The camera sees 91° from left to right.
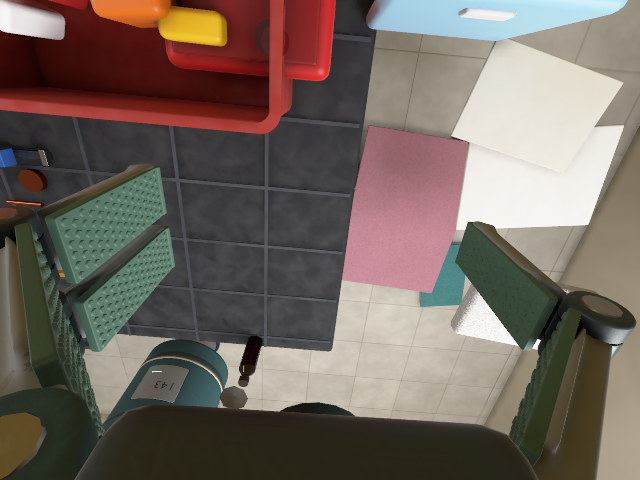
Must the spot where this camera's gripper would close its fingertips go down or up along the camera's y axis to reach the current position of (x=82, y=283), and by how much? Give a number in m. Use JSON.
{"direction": "down", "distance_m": 0.022}

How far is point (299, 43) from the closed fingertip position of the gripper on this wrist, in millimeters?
407

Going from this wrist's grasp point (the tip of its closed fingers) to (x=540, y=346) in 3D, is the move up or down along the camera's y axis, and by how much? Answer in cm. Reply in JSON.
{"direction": "down", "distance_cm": 4.7}

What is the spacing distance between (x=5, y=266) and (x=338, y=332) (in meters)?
1.86

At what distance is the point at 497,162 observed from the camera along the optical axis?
662 mm

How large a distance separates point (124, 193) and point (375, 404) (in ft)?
7.71

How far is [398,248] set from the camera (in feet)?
5.11

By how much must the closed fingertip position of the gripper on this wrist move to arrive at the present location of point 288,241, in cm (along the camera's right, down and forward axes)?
(-7.5, 0.9, 59.7)

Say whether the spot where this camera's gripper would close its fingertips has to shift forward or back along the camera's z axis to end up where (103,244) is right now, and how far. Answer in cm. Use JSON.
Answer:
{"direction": "back", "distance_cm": 5.3}

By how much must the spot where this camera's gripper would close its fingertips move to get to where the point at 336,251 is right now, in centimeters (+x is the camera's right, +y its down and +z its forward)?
(4.3, 3.4, 60.0)

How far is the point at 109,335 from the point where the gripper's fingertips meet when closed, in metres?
0.11

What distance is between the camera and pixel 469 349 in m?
1.88

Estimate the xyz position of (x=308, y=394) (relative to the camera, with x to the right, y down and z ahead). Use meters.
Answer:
(-0.077, 1.040, 2.110)

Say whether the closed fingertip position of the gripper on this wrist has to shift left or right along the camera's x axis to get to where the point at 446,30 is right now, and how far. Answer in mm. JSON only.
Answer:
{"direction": "right", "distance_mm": 206}

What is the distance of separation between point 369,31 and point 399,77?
29.58 inches

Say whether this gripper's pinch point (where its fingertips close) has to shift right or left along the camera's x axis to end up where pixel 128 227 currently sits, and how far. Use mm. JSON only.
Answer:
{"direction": "left", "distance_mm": 82}

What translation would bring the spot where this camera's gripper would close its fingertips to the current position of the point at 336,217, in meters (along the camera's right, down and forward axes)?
(0.041, -0.048, 0.564)

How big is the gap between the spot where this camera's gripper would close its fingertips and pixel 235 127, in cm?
33.1

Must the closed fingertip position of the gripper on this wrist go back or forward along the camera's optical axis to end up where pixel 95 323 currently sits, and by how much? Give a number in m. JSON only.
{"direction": "back", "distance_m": 0.053}

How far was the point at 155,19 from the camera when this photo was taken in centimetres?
43.4
